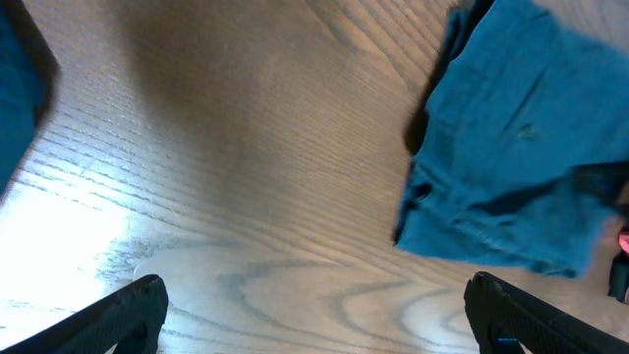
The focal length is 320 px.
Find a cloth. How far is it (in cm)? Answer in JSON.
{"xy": [527, 106], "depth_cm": 39.1}
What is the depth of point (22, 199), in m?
0.19
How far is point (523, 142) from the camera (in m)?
0.41
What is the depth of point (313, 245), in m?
0.29
